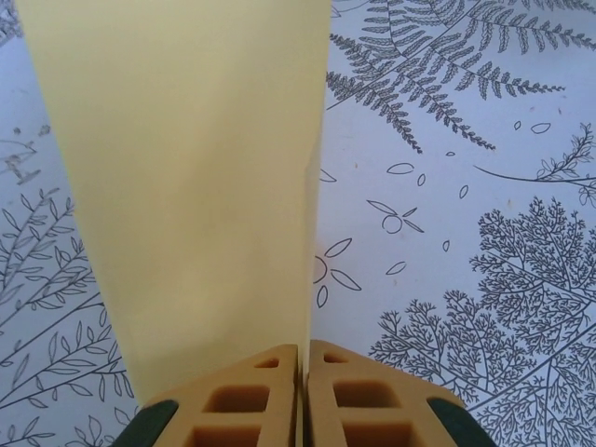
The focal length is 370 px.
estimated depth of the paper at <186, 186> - 4.5in
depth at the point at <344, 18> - 5.9in
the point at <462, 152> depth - 5.3in
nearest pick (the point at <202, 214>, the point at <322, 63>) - the point at <202, 214>
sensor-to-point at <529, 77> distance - 5.7in
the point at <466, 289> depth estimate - 4.7in
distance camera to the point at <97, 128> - 4.4in
